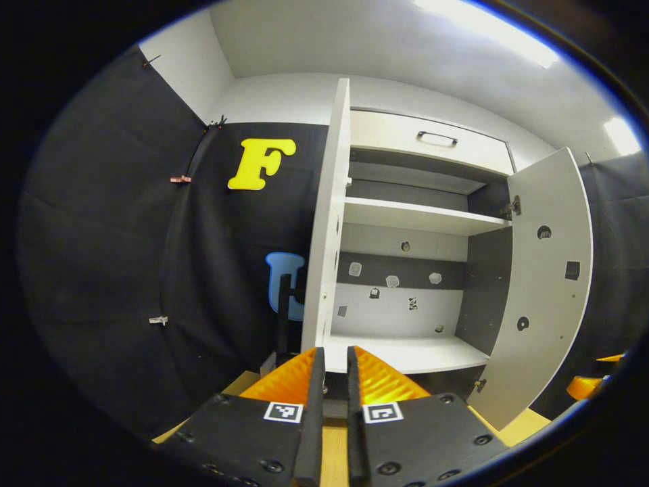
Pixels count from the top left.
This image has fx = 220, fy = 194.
Compute the depth of the spot at (288, 128) in camera coordinates.

About 84.8 cm

How far is the spot at (241, 145) from where the picture was taken?

About 83.9 cm

is the spot at (226, 164) behind the spot at (510, 299) depth-wise
Answer yes or no.

Yes

How far does the camera sit from the spot at (493, 294)?

About 47.2 cm

Which is the closer of the two, the spot at (382, 214) or the spot at (259, 159)?

The spot at (382, 214)

The spot at (493, 294) and the spot at (241, 145): distance?

About 116.6 cm

